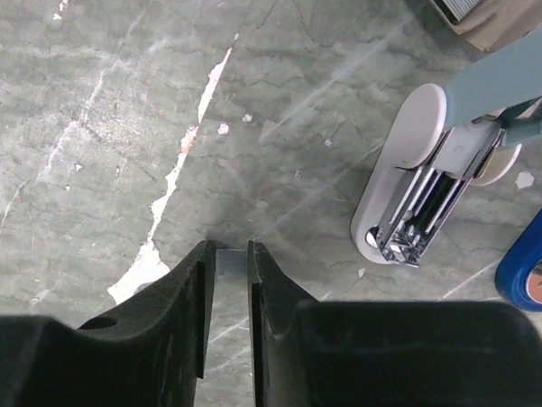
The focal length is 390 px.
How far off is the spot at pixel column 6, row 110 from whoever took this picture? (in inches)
Roughly 4.8 inches.

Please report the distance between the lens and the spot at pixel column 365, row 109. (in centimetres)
It's roughly 13.2 centimetres from the lens.

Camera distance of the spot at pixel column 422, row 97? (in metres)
Looks like 0.119 metres.

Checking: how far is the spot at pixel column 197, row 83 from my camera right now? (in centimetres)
Roughly 12.3 centimetres from the viewpoint.

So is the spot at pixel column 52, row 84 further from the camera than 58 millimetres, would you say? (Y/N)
Y

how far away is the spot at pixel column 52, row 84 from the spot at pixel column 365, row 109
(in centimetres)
Around 10.1 centimetres, point to point.

